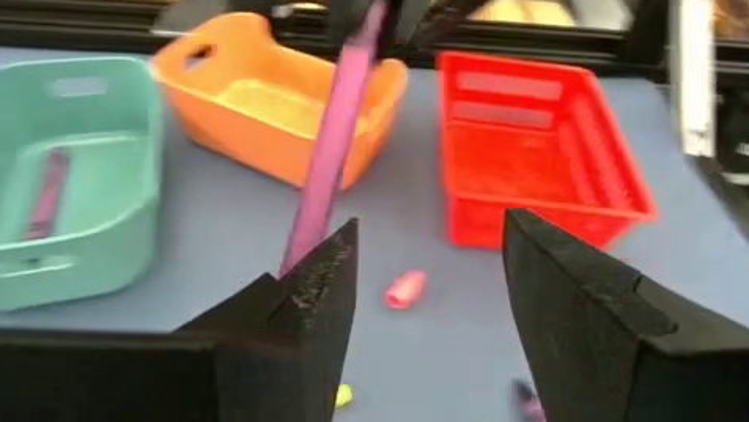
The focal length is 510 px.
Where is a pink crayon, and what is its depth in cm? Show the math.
Position in the image: (405, 293)
Edges: (391, 305), (424, 272)
Apparent span = sqrt((424 - 391)**2 + (305 - 272)**2) = 47 px
Real span ~ 2.6 cm
Depth = focal length * real span / apparent span = 510 * 2.6 / 47 = 28.2 cm
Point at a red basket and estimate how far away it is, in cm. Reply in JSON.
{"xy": [537, 156], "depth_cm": 38.4}
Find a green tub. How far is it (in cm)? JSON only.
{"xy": [73, 106], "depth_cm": 34.1}
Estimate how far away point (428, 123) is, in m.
0.41
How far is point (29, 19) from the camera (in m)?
0.46
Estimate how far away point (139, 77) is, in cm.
33.6
